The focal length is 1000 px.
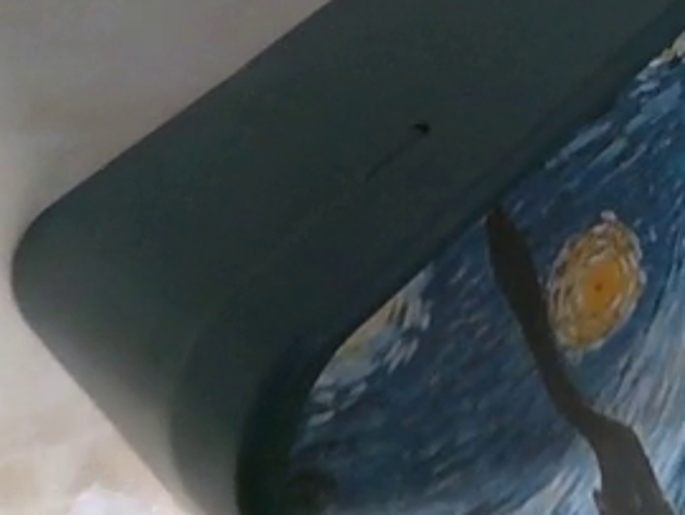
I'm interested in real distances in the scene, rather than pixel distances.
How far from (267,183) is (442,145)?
0.076 ft

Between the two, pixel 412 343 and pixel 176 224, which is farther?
pixel 176 224

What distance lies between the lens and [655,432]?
10.5 centimetres

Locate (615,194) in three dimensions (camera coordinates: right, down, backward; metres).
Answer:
(0.026, -0.006, -0.094)

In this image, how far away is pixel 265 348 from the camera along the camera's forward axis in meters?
0.082

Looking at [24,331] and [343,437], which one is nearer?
[343,437]

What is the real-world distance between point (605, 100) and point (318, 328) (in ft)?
0.114

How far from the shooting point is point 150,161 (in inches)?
5.43

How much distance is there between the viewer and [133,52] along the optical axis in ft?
0.473

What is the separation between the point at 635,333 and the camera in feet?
0.328

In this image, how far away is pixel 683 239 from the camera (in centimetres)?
10.1

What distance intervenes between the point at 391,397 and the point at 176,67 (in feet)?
0.261

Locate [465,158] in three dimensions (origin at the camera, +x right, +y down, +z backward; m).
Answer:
(0.011, -0.009, -0.092)

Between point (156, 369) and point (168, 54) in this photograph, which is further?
point (168, 54)

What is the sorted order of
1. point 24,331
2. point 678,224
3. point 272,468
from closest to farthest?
point 272,468
point 678,224
point 24,331

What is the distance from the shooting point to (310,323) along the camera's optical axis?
0.082 m

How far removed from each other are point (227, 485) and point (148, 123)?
0.078 metres

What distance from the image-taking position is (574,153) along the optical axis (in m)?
0.091

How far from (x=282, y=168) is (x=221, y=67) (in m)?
0.045

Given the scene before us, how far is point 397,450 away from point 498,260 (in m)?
0.019

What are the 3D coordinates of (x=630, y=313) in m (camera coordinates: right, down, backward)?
(0.029, 0.006, -0.099)

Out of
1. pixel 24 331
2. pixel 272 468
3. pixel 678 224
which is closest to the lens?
pixel 272 468

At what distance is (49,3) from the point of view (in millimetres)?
137
